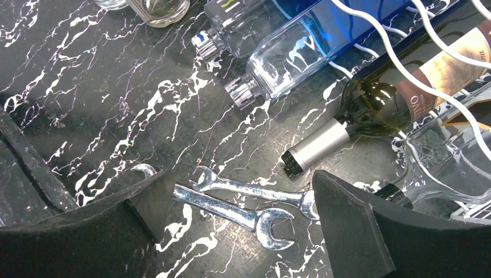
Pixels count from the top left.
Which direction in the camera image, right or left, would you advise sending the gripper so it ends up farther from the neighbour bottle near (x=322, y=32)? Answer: Left.
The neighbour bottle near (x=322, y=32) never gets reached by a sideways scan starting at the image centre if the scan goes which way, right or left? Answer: Left.
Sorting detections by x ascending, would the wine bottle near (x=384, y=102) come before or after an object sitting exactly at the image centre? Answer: After.
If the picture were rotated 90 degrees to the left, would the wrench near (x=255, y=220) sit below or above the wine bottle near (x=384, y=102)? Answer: Below.
